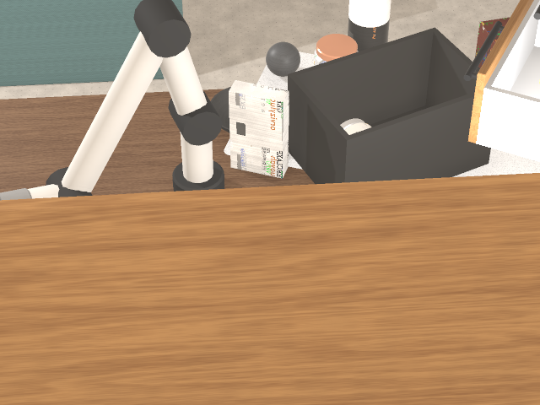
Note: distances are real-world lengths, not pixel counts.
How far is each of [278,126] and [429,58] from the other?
341mm

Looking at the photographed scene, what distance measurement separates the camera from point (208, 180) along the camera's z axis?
2104 mm

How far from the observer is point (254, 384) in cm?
171.4

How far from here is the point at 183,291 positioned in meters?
1.577

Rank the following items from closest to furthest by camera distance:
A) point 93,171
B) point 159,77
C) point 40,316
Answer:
point 40,316, point 93,171, point 159,77

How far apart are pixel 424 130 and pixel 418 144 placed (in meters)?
0.029

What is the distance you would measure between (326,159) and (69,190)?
43.1 cm

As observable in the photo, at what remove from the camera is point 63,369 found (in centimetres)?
166.3

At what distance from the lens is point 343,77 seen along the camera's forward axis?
7.071 ft

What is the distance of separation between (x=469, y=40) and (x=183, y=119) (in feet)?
7.103

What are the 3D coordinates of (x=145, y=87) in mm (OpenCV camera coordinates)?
(-195, -181, 1929)

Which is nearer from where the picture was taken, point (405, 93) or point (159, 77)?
point (405, 93)

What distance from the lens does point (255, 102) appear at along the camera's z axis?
2.062 m

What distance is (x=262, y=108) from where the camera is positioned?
6.777ft

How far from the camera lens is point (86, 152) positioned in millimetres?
1988

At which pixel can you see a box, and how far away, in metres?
(259,128), 2.098 metres

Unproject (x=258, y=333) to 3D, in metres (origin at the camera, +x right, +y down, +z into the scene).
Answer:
(-0.015, 0.175, 1.643)

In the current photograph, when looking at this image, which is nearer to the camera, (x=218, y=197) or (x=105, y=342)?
(x=218, y=197)
